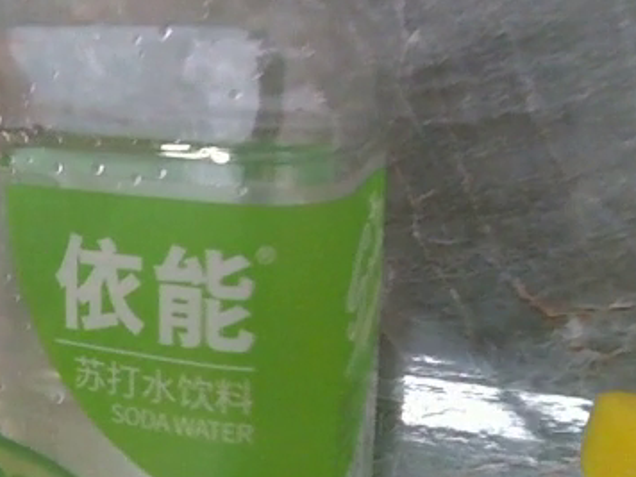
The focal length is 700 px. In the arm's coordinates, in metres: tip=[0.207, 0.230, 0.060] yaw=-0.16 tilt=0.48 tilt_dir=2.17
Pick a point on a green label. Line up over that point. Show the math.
Green label: pixel (206, 329)
Spot straight below the gripper: (262, 424)
Gap right in the picture ~ -0.003 m
Gap up in the picture ~ 0.017 m
Picture right, in the arm's axes = (cos(yaw), sin(yaw)) = (cos(-0.16), sin(-0.16)) = (0.987, -0.159)
Picture up, in the arm's axes = (-sin(yaw), cos(yaw)) = (0.159, 0.987)
Move = gap right * picture right + gap up * picture up = -0.003 * (0.987, -0.159) + 0.017 * (0.159, 0.987) = (0.000, 0.017) m
Target = tip + move = (0.207, 0.230) + (0.000, 0.017) = (0.207, 0.247) m
Distance to move = sqrt(0.000**2 + 0.017**2) = 0.017 m
Lined up before the move (within 0.02 m)? 0.017 < 0.02, so yes
